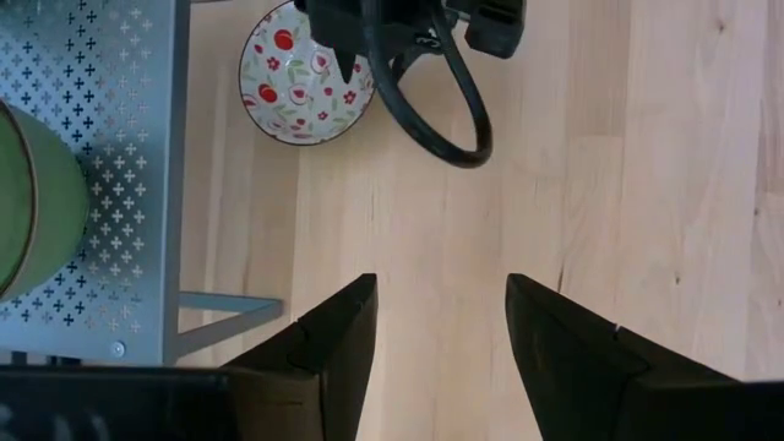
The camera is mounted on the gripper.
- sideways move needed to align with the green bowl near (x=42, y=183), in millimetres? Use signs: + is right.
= -188
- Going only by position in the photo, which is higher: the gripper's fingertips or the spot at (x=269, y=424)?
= the gripper's fingertips
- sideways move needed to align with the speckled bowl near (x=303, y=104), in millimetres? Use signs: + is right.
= -97
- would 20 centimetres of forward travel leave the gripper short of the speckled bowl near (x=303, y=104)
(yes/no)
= yes
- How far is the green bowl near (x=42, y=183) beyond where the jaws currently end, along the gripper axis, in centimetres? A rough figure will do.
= 10
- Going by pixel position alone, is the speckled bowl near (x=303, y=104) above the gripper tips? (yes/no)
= yes
